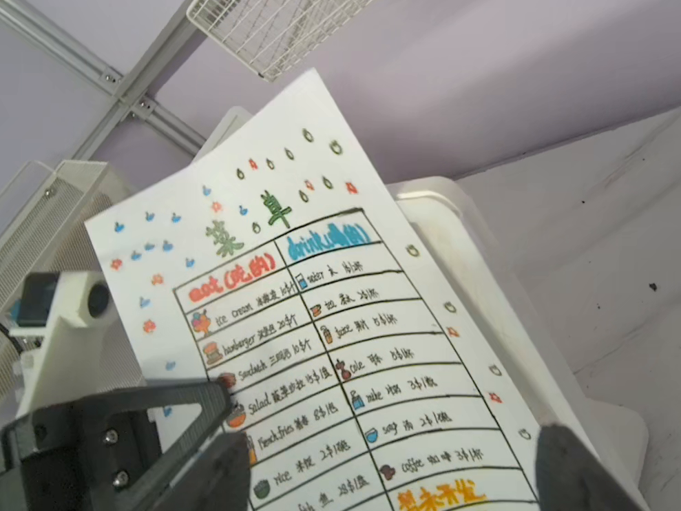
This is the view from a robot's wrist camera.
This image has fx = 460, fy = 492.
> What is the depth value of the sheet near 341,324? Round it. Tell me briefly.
Somewhere near 25 cm.
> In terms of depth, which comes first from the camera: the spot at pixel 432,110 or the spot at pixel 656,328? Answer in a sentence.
I'd say the spot at pixel 656,328.
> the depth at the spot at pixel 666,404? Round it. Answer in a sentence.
I'd estimate 34 cm.
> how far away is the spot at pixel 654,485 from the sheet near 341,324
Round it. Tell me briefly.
Close to 26 cm.
